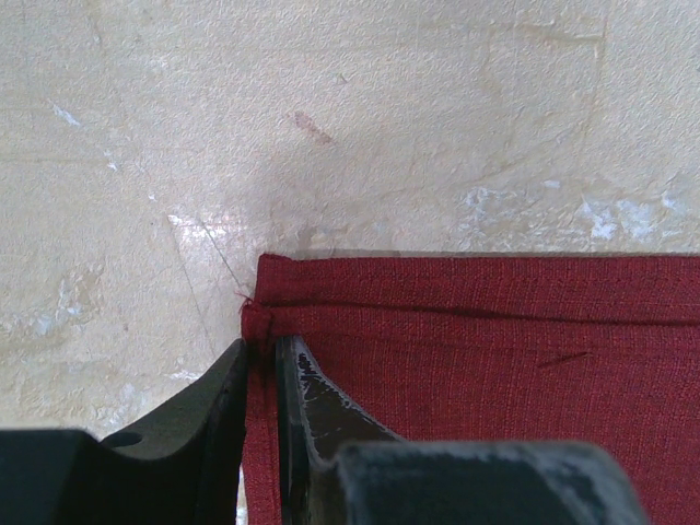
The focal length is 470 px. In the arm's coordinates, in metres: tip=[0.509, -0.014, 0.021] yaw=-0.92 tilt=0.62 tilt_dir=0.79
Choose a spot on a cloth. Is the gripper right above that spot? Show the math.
Cloth: at (587, 349)
Going straight down, the gripper lands at: (269, 345)
Error right in the image ≈ 0.098 m
Error up in the image ≈ 0.002 m
Image right, in the arm's axes = (cos(yaw), sin(yaw)) = (cos(-0.92), sin(-0.92)) = (0.606, -0.796)
Image up, in the arm's axes = (-sin(yaw), cos(yaw)) = (0.796, 0.606)
Move = error right × image right + error up × image up = 0.098 × (0.606, -0.796) + 0.002 × (0.796, 0.606) = (0.061, -0.077) m
Goal = tip + move = (0.509, -0.014) + (0.061, -0.077) = (0.570, -0.091) m
Distance to move = √(0.061² + (-0.077)²) = 0.098 m
Lined up (within 0.02 m)? 0.098 ≥ 0.02, so no
